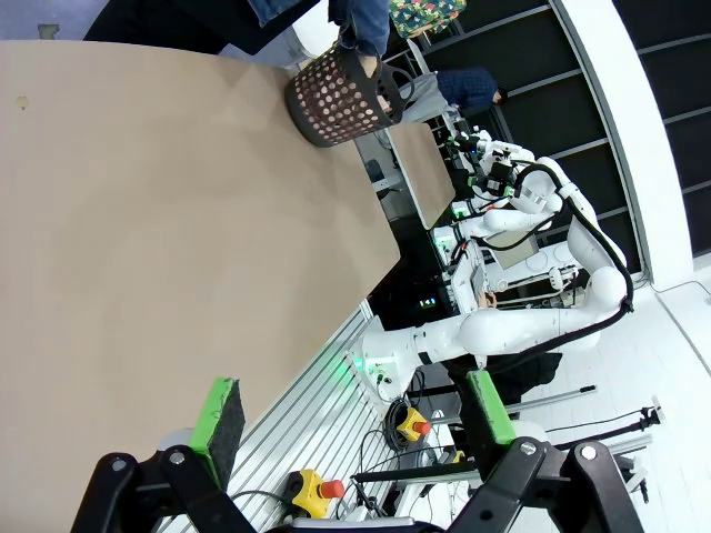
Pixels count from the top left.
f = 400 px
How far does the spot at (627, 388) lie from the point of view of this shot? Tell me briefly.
The distance between the lens and the spot at (627, 388) is 249.0 centimetres.
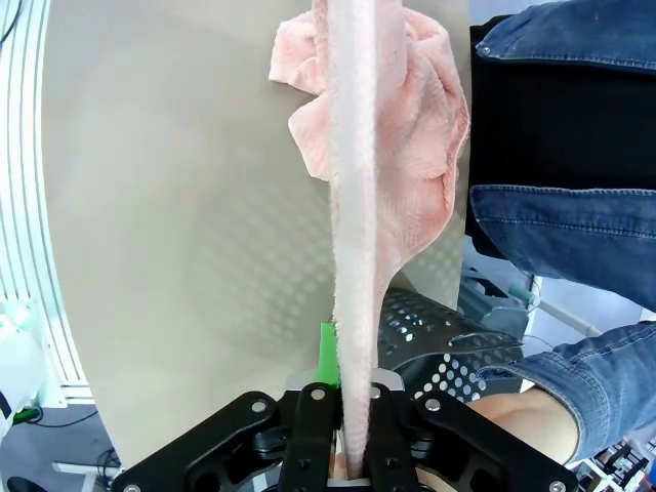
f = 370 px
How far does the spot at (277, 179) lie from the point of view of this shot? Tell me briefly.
The distance between the lens and the spot at (277, 179) is 45.5 centimetres.
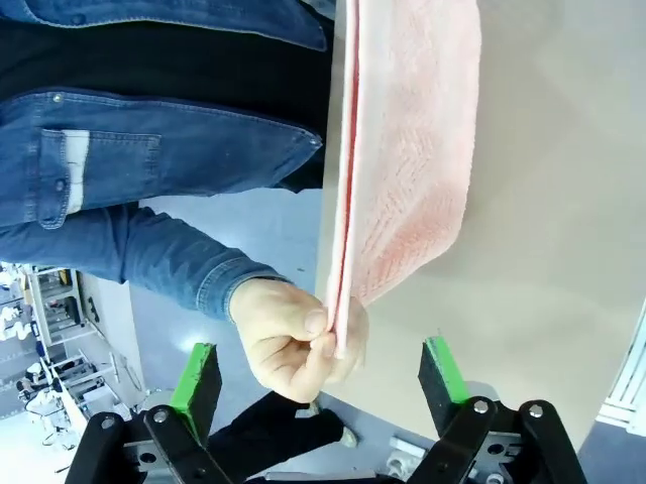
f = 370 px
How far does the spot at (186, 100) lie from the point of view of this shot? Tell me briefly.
The distance between the lens and the spot at (186, 100) is 41.9 centimetres.
